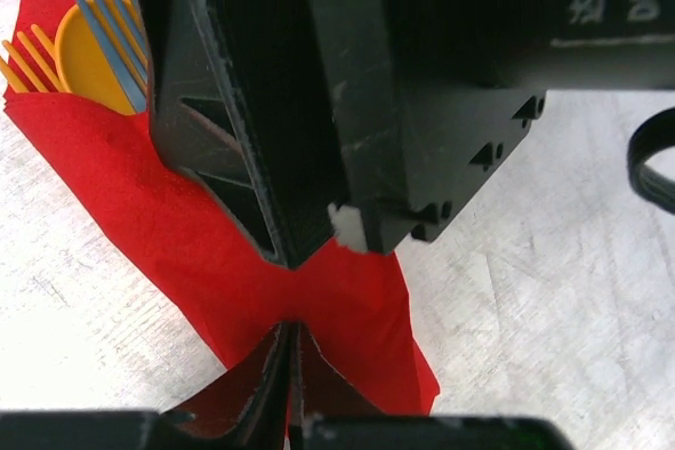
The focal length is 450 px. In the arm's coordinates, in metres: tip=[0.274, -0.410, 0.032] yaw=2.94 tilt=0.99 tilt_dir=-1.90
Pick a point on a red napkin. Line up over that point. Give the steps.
Red napkin: pixel (155, 214)
Going straight down, the gripper lands at: (286, 330)
Gap right in the picture ≈ -0.045 m
Gap up in the picture ≈ 0.038 m
Picture right, in the arm's axes = (cos(yaw), sin(yaw)) = (cos(2.94), sin(2.94)) = (-0.980, 0.200)
Picture up, in the arm's axes = (-sin(yaw), cos(yaw)) = (-0.200, -0.980)
Move = gap right × picture right + gap up × picture up = -0.045 × (-0.980, 0.200) + 0.038 × (-0.200, -0.980) = (0.036, -0.046) m
New position = tip + move = (0.274, -0.410) + (0.036, -0.046) = (0.310, -0.456) m
Distance to move = √(0.036² + (-0.046)²) = 0.058 m
Lined up already (within 0.02 m)? 0.058 ≥ 0.02, so no
